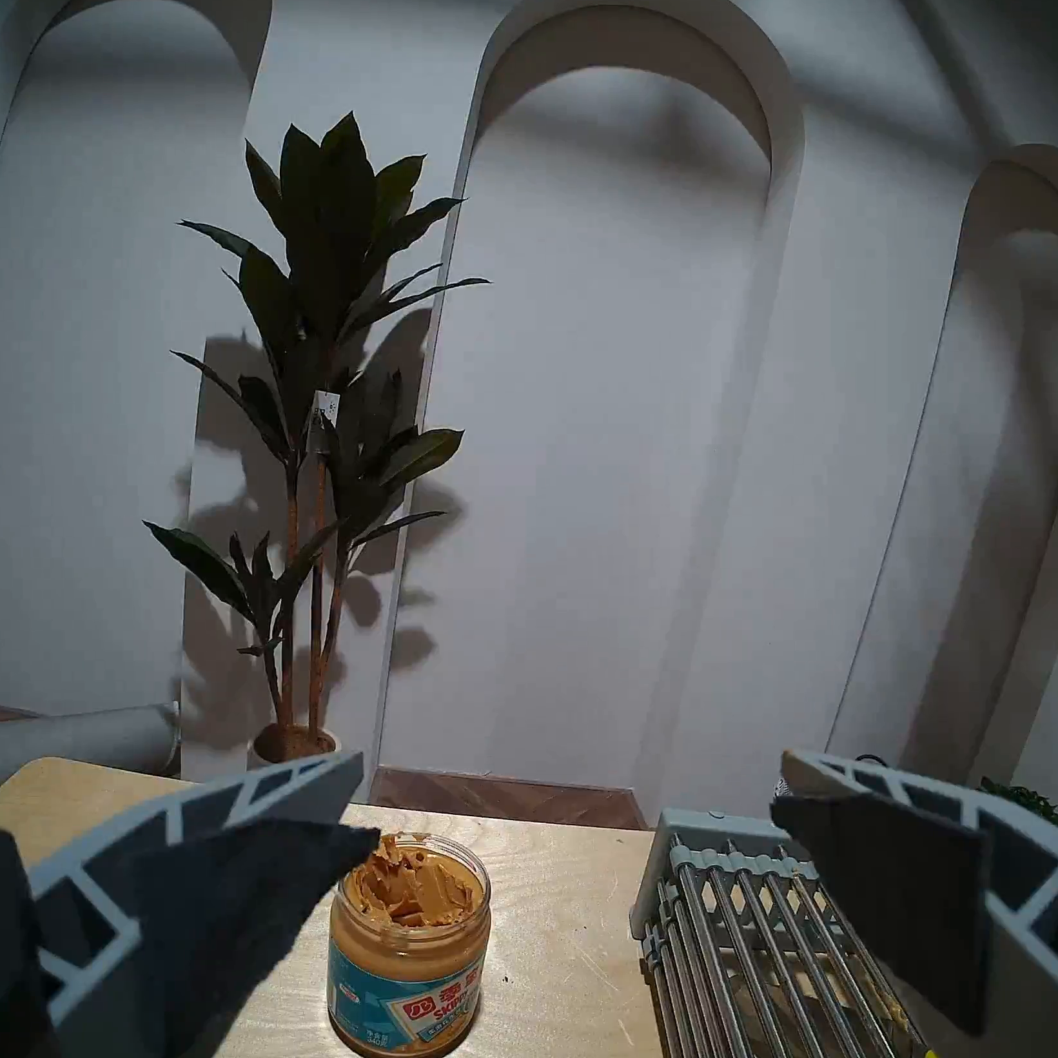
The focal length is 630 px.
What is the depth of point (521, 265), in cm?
155.6
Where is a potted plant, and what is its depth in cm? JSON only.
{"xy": [342, 217], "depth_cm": 104.0}
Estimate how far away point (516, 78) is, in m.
1.432
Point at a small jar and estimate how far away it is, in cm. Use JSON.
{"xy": [405, 986], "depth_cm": 25.4}
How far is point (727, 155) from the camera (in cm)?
155.4
